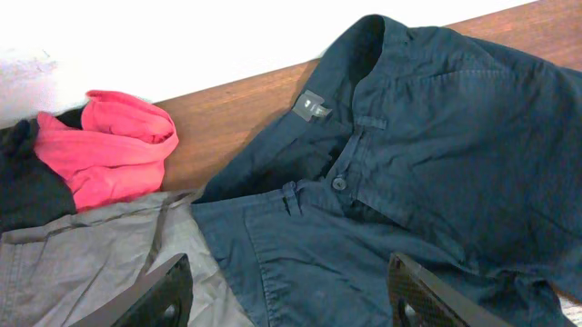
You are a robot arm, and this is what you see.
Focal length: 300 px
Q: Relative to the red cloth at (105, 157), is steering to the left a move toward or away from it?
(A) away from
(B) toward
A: (B)
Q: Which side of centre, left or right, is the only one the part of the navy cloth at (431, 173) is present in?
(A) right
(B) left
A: (A)
